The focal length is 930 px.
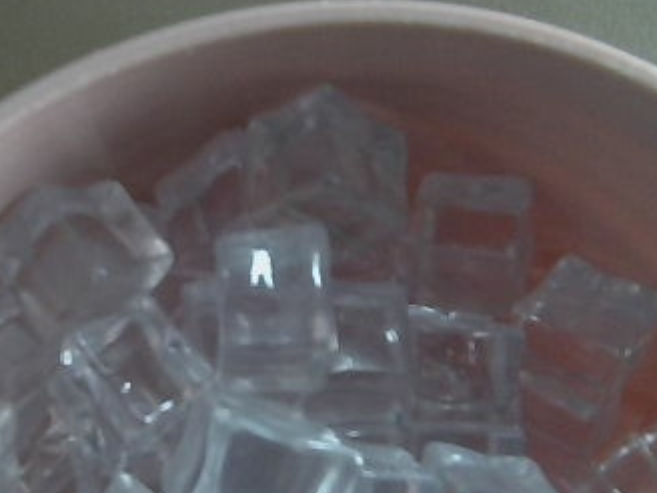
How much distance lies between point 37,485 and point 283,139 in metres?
0.080

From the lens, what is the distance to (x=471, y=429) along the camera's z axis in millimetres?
186

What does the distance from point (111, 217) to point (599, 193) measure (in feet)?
0.300

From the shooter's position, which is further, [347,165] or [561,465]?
[561,465]

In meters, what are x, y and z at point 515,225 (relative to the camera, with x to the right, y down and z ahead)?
(0.037, -0.004, 0.191)

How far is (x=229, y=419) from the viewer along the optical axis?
159 mm

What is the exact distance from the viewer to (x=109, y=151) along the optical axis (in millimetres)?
161

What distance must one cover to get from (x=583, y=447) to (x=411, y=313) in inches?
1.86

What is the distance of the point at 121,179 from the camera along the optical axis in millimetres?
176

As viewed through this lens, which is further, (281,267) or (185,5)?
(185,5)

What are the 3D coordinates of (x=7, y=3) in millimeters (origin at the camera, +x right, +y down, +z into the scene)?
(-78, -60, 222)

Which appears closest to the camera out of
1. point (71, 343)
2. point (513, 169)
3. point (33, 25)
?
point (71, 343)

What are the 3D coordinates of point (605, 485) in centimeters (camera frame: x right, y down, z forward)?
(5.8, 5.0, 20.0)

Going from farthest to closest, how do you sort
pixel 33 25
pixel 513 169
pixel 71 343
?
pixel 33 25
pixel 513 169
pixel 71 343

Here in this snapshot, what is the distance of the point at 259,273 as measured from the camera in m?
0.168

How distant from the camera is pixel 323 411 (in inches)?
6.95

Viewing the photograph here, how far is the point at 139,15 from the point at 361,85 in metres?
0.089

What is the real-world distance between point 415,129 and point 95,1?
96 mm

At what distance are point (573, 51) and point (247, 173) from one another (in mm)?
60

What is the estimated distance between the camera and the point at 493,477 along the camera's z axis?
6.82 inches

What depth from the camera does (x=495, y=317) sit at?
190mm

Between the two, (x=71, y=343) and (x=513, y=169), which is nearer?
(x=71, y=343)

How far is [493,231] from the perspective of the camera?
0.189 metres
